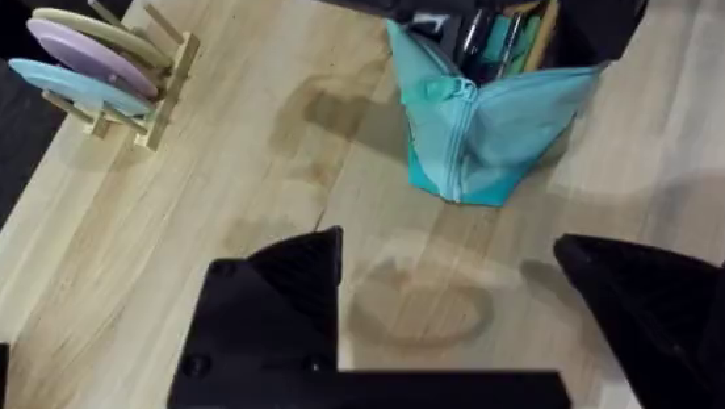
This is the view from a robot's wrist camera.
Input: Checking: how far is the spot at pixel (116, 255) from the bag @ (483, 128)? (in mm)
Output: They're about 345 mm apart.
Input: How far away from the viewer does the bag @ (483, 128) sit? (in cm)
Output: Approximately 31.7 cm.
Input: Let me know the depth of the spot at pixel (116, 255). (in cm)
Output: Roughly 43.6 cm.
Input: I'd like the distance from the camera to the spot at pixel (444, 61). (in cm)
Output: I'd say 32.5 cm.
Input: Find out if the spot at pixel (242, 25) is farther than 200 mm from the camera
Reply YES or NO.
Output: YES
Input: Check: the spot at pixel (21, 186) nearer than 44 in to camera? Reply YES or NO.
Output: NO
